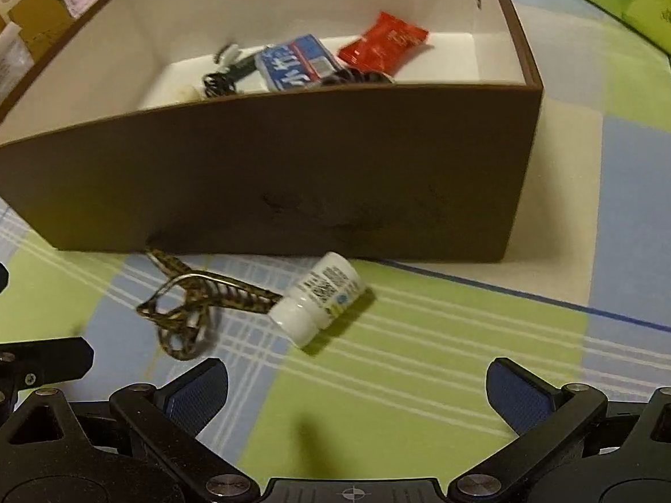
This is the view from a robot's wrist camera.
<question>Which one would leave less free room on a small plate if set down on it, the brown box at pixel (416, 166) or the white bottle at pixel (330, 285)?
a) the brown box b) the white bottle</question>
<answer>a)</answer>
<question>For the sentence 'the brown box at pixel (416, 166) is ___ than the white bottle at pixel (330, 285)', which word would give a correct statement, bigger or smaller?
a) bigger b) smaller</question>
<answer>a)</answer>
<question>Suppose a haze effect is added that grows stronger toward the bottom of the picture; which of the white bottle at pixel (330, 285) or the red snack packet at pixel (381, 50) looks hazier?
a) the red snack packet b) the white bottle</question>
<answer>b)</answer>
